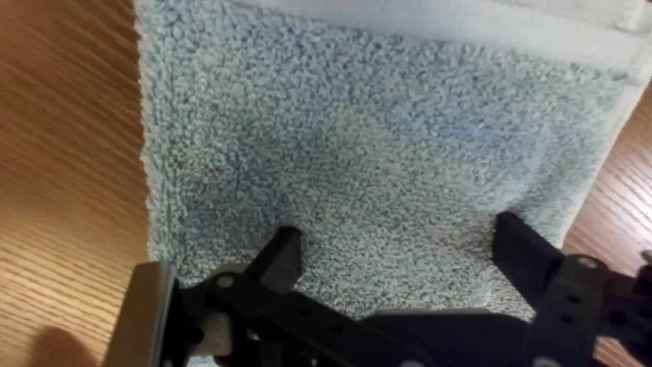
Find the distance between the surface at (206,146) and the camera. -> 13.4cm.
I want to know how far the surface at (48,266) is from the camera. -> 15.9cm.
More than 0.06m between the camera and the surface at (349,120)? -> Yep.
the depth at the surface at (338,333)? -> 8.0cm.
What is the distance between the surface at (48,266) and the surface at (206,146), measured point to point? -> 9.2cm.
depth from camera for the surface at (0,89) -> 13.2cm.
